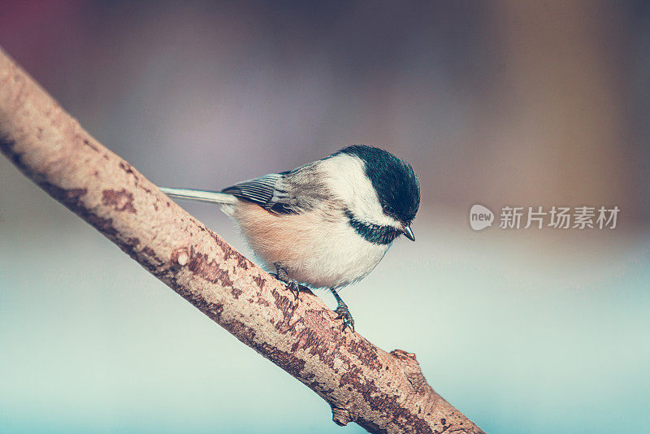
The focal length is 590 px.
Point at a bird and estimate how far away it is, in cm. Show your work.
Pixel: (323, 218)
Edge pixels: (162, 191), (418, 206)
Size in pixels = sqrt((418 - 162)**2 + (206 - 191)**2) = 256 px
True size ~ 10.3 cm
Distance from the camera = focal length * true size / size in pixels = 590 * 10.3 / 256 = 23.7 cm
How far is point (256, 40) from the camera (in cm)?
34.7
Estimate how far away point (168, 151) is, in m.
0.348
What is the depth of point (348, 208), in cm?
23.7
